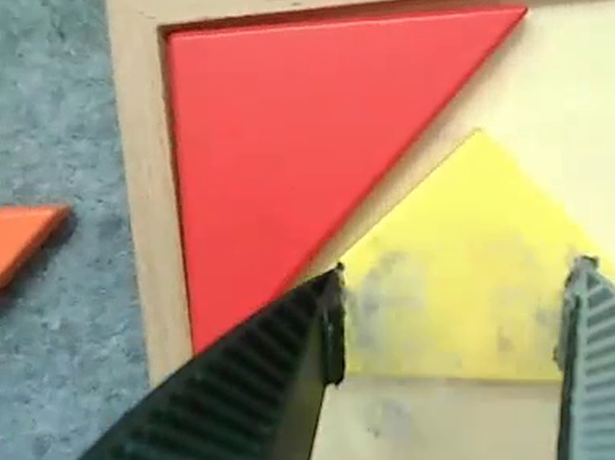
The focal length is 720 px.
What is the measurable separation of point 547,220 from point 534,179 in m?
0.018

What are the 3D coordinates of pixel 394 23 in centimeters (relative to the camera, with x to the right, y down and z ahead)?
(1.6, -4.0, 13.4)

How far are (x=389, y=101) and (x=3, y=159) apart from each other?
0.083 meters

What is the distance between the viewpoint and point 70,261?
159mm

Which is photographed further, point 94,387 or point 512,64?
point 94,387

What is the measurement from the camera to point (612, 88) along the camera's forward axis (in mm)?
138

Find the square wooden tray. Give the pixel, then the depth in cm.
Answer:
(139, 209), 14.8 cm

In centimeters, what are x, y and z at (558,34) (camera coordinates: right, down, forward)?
(5.0, -3.9, 13.8)

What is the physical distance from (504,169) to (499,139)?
15 millimetres

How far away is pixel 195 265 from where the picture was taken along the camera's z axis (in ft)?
0.483

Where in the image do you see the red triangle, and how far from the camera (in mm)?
[292, 118], 140 mm

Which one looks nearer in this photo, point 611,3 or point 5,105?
point 611,3

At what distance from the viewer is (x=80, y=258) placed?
0.159 m

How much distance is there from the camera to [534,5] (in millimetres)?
138

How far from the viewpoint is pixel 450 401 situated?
0.488 feet

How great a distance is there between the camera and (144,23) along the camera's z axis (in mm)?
142

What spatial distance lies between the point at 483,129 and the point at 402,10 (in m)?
0.028

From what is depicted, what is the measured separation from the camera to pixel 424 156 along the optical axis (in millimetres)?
145

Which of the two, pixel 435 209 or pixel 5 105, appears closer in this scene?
pixel 435 209

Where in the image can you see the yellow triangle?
(473,271)
